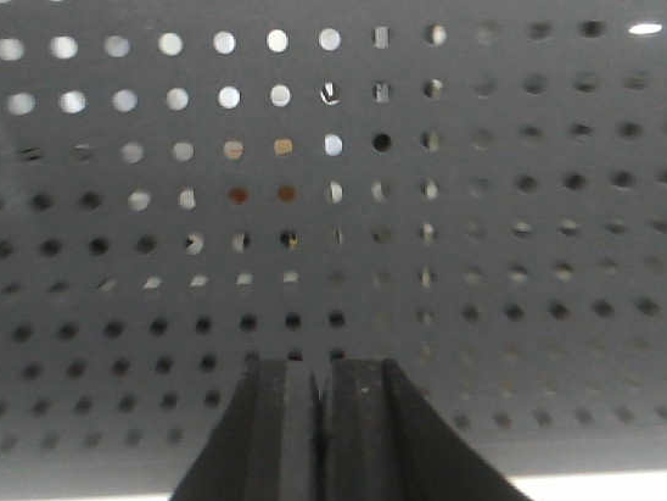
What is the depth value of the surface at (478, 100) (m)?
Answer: Estimated at 0.193 m.
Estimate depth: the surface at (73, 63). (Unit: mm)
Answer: Roughly 182 mm.
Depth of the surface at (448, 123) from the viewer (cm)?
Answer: I'd estimate 18.9 cm.
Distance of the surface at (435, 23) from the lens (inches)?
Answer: The depth is 6.9 in.
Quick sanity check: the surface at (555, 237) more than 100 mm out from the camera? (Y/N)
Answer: Y
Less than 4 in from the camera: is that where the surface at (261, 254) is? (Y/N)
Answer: N
